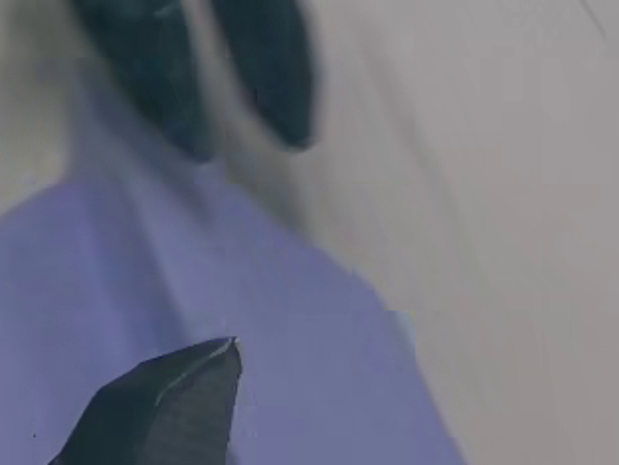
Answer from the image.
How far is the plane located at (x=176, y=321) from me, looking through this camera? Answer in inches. 6.7 inches, roughly.
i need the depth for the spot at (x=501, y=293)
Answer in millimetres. It's about 219 millimetres away.
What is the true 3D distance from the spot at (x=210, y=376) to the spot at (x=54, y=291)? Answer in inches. About 3.5 inches.
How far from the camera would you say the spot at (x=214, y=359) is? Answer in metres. Roughly 0.095 metres from the viewpoint.
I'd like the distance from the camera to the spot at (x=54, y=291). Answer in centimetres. 17.3 centimetres from the camera.
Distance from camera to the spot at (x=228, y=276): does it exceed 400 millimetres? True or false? false
